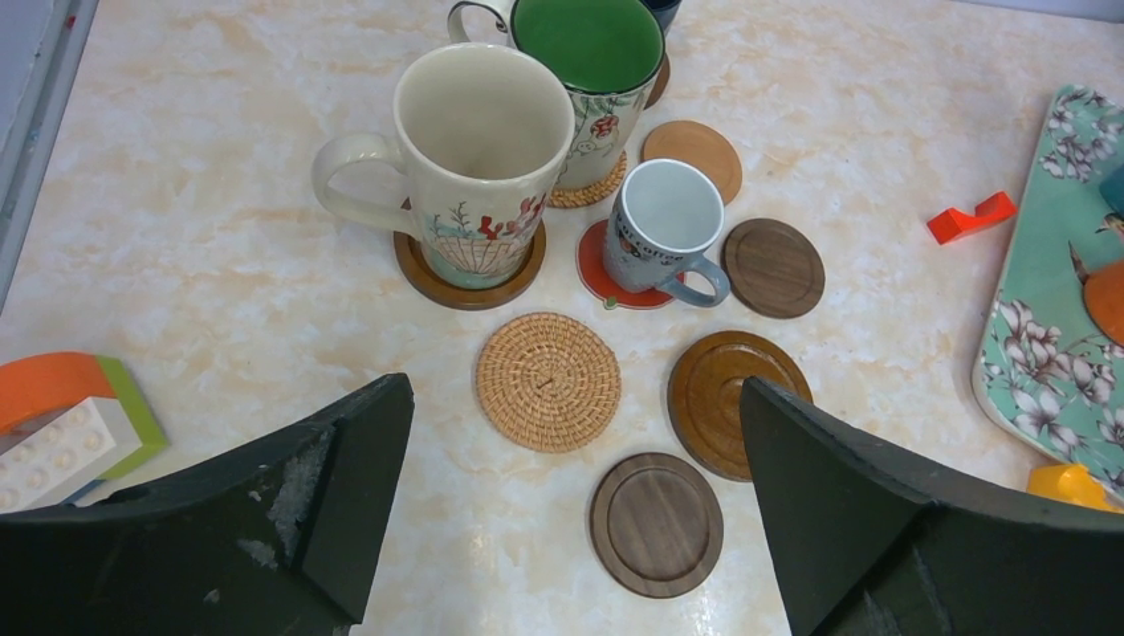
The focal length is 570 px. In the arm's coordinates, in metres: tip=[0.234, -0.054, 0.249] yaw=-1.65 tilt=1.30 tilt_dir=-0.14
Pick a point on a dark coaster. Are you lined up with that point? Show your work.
Dark coaster: at (770, 259)
Where the gripper would land if lowered vertically: (500, 499)
Gap right in the picture ≈ 0.209 m
Gap up in the picture ≈ 0.192 m
Picture right, in the arm's axes = (cos(yaw), sin(yaw)) = (cos(-1.65), sin(-1.65)) = (-0.079, -0.997)
Picture up, in the arm's axes = (-sin(yaw), cos(yaw)) = (0.997, -0.079)
Move = gap right · picture right + gap up · picture up = 0.209 · (-0.079, -0.997) + 0.192 · (0.997, -0.079) = (0.175, -0.224) m
Target = tip + move = (0.234, -0.054) + (0.175, -0.224) = (0.409, -0.278) m
Length of the move = √(0.175² + (-0.224)²) = 0.284 m
Lined up (within 0.02 m)? 0.284 ≥ 0.02, so no
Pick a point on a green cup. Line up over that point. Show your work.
Green cup: at (595, 39)
Where the gripper would land if lowered vertically: (500, 499)
Gap right in the picture ≈ 0.044 m
Gap up in the picture ≈ 0.301 m
Picture right, in the arm's axes = (cos(yaw), sin(yaw)) = (cos(-1.65), sin(-1.65)) = (-0.079, -0.997)
Picture up, in the arm's axes = (-sin(yaw), cos(yaw)) = (0.997, -0.079)
Move = gap right · picture right + gap up · picture up = 0.044 · (-0.079, -0.997) + 0.301 · (0.997, -0.079) = (0.297, -0.068) m
Target = tip + move = (0.234, -0.054) + (0.297, -0.068) = (0.531, -0.122) m
Length of the move = √(0.297² + (-0.068)²) = 0.305 m
Lined up before moving (within 0.02 m)? 0.305 ≥ 0.02, so no
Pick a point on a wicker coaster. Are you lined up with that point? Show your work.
Wicker coaster: at (548, 371)
Where the gripper would land if lowered vertically: (500, 499)
Gap right in the picture ≈ 0.028 m
Gap up in the picture ≈ 0.085 m
Picture right, in the arm's axes = (cos(yaw), sin(yaw)) = (cos(-1.65), sin(-1.65)) = (-0.079, -0.997)
Picture up, in the arm's axes = (-sin(yaw), cos(yaw)) = (0.997, -0.079)
Move = gap right · picture right + gap up · picture up = 0.028 · (-0.079, -0.997) + 0.085 · (0.997, -0.079) = (0.083, -0.035) m
Target = tip + move = (0.234, -0.054) + (0.083, -0.035) = (0.317, -0.089) m
Length of the move = √(0.083² + (-0.035)²) = 0.090 m
Lined up (within 0.02 m)? 0.090 ≥ 0.02, so no
